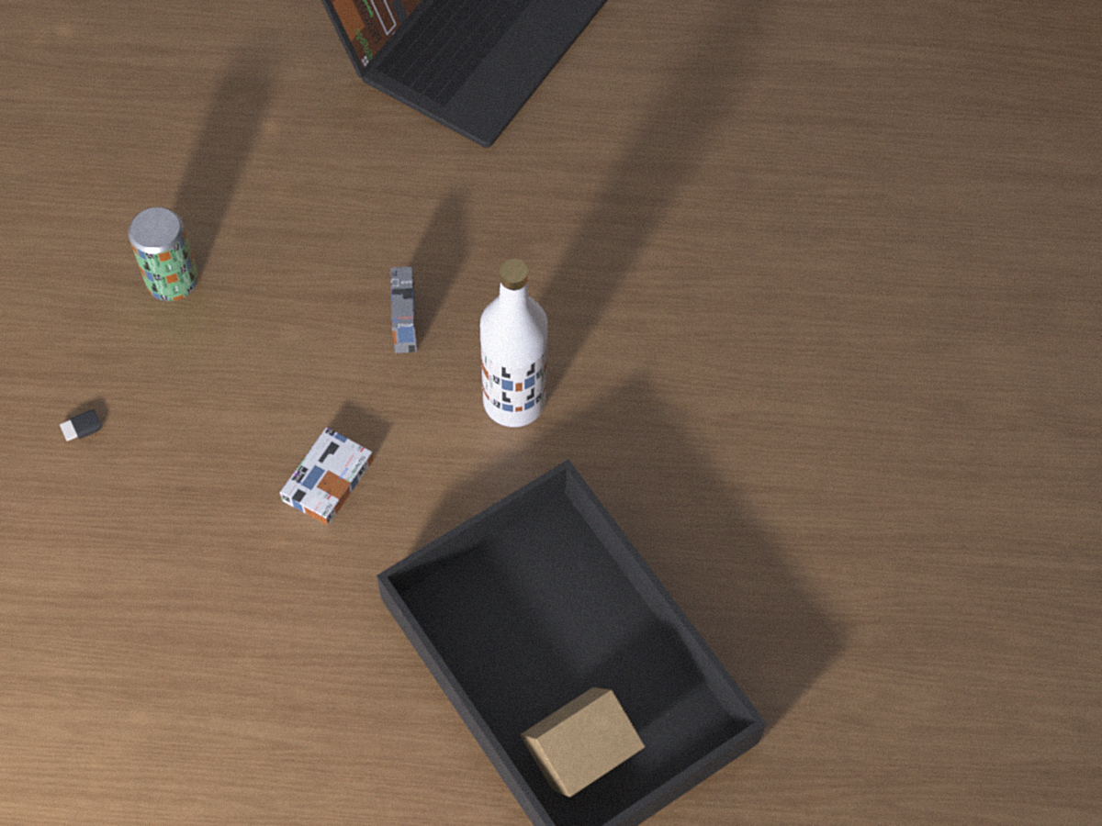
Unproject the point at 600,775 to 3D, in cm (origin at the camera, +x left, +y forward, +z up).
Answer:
(-5.2, 192.2, -38.6)

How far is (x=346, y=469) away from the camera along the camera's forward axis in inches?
83.84

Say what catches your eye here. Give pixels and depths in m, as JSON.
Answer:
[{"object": "box", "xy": [327, 476], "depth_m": 2.125}]

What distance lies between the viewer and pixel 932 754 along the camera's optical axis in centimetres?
201.1

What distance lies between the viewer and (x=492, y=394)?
2.130 m

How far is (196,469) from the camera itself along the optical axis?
215.4cm

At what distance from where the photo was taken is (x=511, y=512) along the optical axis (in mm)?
2089

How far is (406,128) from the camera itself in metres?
2.383

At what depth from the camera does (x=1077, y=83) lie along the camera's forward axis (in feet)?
7.984

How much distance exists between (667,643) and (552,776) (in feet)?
0.722

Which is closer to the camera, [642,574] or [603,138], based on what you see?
[642,574]

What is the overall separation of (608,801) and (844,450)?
0.521m

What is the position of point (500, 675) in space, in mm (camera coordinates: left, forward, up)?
(57, 2041, -298)

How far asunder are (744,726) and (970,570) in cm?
34.1

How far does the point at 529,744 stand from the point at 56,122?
106.0 centimetres

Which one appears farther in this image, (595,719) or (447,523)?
(447,523)

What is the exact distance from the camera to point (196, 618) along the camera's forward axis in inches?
81.47

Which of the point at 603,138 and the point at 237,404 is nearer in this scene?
the point at 237,404
